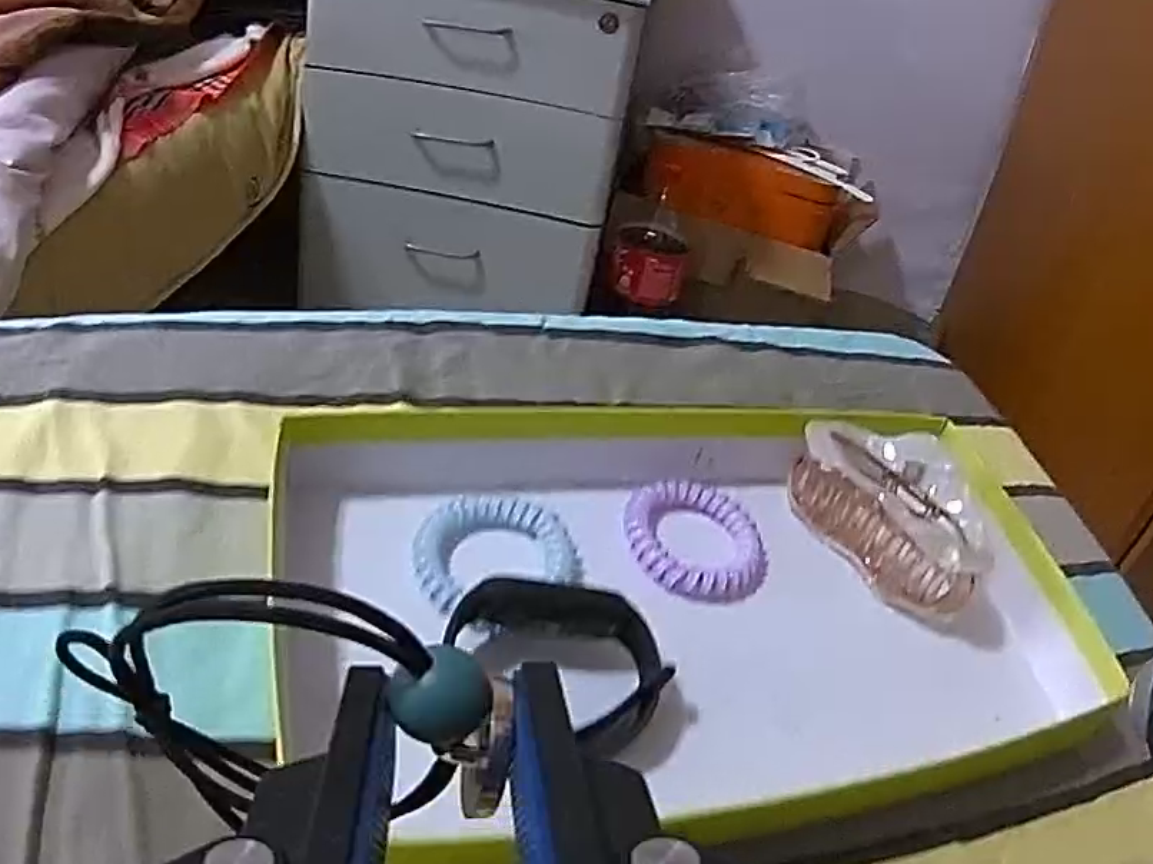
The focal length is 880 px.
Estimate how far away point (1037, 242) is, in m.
0.982
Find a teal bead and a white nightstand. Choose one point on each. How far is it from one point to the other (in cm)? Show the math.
Teal bead: at (447, 703), depth: about 10.8 cm
White nightstand: at (471, 63), depth: about 92.0 cm
Offset across the image: about 48.2 cm
Depth offset = 92.0 - 10.8 = 81.2 cm
Distance = sqrt(offset across the image^2 + depth offset^2) = sqrt(48.2^2 + 81.2^2) = 94.4 cm
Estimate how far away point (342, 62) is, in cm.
95.1
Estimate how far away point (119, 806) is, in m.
0.208
